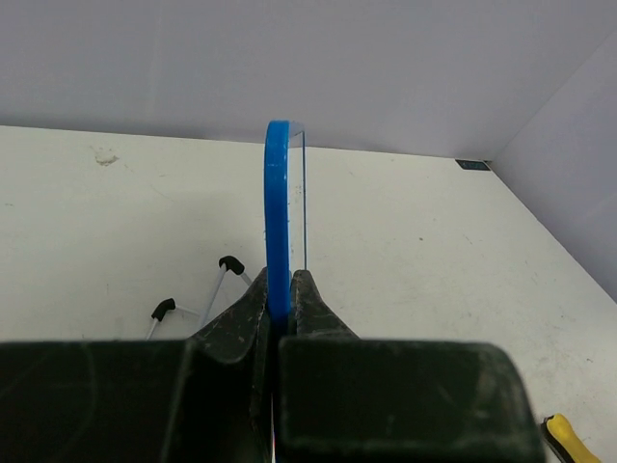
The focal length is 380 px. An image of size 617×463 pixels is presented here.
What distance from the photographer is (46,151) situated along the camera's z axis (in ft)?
1.45

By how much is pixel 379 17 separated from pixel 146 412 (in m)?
0.60

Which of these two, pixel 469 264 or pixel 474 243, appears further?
pixel 474 243

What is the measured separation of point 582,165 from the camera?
785mm

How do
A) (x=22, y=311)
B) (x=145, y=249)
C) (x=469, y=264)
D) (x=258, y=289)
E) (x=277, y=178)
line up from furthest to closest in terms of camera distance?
(x=469, y=264)
(x=145, y=249)
(x=22, y=311)
(x=258, y=289)
(x=277, y=178)

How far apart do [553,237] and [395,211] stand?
410 mm

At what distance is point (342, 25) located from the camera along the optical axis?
51.6 centimetres

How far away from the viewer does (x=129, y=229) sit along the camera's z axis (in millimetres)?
418

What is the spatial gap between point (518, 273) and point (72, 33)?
0.73 metres

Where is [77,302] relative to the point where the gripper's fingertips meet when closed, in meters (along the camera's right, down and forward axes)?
(-0.200, 0.045, 0.195)

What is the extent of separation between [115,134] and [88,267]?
8.54 inches

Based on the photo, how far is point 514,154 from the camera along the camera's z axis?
90.5cm

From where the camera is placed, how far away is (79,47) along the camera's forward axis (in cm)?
41.8

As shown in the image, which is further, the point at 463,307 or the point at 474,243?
the point at 474,243

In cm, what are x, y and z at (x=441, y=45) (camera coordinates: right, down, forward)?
(22.6, -30.6, 60.6)

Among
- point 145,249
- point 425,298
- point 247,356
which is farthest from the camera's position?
point 425,298

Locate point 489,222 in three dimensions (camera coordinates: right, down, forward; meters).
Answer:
(0.365, -0.025, 0.732)

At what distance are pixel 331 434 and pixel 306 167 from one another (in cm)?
60.5

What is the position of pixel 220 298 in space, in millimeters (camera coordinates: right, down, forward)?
(-86, 68, 403)

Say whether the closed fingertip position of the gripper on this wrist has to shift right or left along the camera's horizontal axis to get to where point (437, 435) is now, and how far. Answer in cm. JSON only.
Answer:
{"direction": "right", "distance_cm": 1.6}

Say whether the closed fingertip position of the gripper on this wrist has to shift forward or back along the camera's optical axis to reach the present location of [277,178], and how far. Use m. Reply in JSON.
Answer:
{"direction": "back", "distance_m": 0.058}

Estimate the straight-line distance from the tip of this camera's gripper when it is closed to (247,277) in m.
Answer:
0.29

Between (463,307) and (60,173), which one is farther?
(463,307)

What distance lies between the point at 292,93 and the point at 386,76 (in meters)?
0.16

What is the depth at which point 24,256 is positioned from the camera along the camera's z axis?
1.162ft

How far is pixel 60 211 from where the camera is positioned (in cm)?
39.9

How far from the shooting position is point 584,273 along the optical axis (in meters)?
0.74
